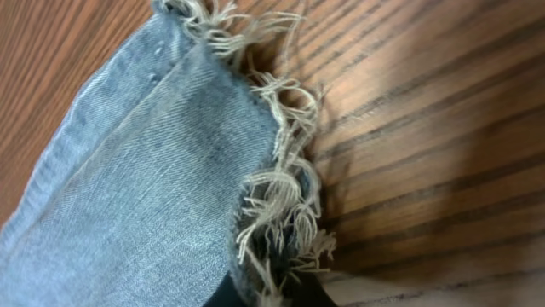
Estimate, in the real 3D scene, the distance from the spot at pixel x=228, y=70 to the spot at pixel x=318, y=210. Round it.
~5 centimetres
From the camera's point of view, which is nearer: the spot at pixel x=249, y=60 or the spot at pixel x=61, y=88?
the spot at pixel x=249, y=60
How far are the spot at pixel x=146, y=66 and the spot at pixel x=421, y=117 from each other? Round it.
~9 centimetres
Is it the case that the spot at pixel x=421, y=117 is closer to the camera than the spot at pixel x=164, y=31?
yes
The spot at pixel x=164, y=31 to the spot at pixel x=249, y=60, how far? Round it.
~3 centimetres
10 centimetres — is the spot at pixel x=228, y=70 closer than that to the camera?
yes
For this image, determine the depth of the spot at pixel x=146, y=66. Round it.
~10 centimetres
